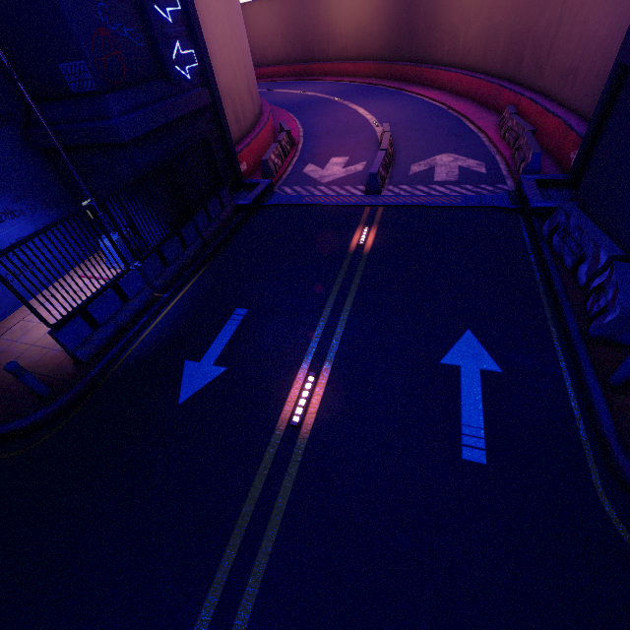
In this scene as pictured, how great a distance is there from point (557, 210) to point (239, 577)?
10622 mm

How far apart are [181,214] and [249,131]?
957 centimetres

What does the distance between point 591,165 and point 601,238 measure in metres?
3.60

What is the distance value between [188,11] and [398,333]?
41.2 ft

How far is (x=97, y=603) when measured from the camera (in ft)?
14.2

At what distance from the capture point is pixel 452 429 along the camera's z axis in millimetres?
5430

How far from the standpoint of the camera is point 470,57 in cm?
2097

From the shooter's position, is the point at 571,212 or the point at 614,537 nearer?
the point at 614,537

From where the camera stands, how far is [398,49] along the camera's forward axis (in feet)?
93.4

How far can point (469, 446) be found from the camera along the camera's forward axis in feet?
17.0

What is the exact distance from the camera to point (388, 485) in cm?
493

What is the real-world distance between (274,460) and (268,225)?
343 inches

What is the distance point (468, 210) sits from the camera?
35.2 ft

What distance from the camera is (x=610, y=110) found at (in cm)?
898

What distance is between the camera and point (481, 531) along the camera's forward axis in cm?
437

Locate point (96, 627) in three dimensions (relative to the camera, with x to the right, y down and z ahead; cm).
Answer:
(-288, 413, 416)

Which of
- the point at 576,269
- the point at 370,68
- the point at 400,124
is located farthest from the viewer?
the point at 370,68

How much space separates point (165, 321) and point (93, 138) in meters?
5.36

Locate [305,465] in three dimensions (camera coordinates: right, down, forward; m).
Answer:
(-0.16, 2.54, 5.32)

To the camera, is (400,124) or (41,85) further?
(400,124)

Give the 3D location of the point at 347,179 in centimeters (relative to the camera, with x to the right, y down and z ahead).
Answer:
(147, -604, 1405)

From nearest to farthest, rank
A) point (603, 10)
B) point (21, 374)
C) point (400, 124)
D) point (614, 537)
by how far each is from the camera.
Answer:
1. point (614, 537)
2. point (21, 374)
3. point (603, 10)
4. point (400, 124)
